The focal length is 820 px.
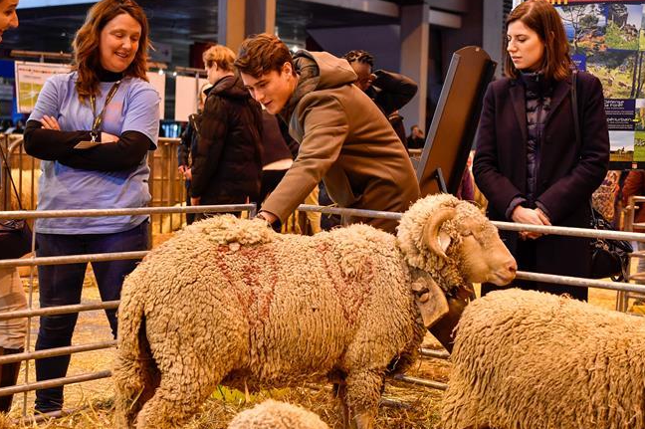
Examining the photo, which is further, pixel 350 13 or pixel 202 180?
pixel 350 13

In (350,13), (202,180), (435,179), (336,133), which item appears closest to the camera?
(336,133)

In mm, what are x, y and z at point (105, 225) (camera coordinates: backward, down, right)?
(-3509, 46, -916)

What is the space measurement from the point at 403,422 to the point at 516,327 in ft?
3.82

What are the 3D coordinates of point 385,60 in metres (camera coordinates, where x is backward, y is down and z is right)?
(-18.96, -3.59, 1.47)

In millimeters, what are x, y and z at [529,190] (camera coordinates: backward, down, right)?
(-3331, -99, 853)

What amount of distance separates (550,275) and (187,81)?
8442 mm

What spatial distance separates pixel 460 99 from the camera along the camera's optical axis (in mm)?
3894

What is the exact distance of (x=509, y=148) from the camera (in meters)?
3.35

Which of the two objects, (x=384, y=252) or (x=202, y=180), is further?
(x=202, y=180)

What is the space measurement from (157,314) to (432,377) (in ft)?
7.98

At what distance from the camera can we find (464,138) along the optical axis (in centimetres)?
404

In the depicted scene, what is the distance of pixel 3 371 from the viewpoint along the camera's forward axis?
3.51 meters

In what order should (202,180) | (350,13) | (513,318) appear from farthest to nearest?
(350,13), (202,180), (513,318)

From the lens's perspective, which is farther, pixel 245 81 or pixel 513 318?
pixel 245 81

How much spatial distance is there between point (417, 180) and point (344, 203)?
0.33m

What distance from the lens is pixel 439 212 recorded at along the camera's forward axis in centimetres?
276

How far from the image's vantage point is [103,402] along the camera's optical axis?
3.78 m

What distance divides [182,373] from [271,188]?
3647mm

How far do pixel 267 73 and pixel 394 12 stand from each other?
585 inches

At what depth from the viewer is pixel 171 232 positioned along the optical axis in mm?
10363

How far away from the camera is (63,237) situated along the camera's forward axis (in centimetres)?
350

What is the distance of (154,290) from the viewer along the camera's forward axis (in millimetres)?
2640
